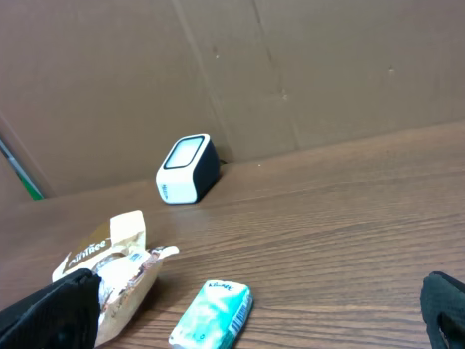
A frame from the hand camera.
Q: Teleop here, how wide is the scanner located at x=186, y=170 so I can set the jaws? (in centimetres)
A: 14.0 cm.
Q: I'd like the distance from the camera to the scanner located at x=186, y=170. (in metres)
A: 0.576 m.
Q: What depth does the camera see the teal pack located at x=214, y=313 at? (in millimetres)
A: 301 mm.
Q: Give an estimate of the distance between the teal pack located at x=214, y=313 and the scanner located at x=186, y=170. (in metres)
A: 0.320 m.
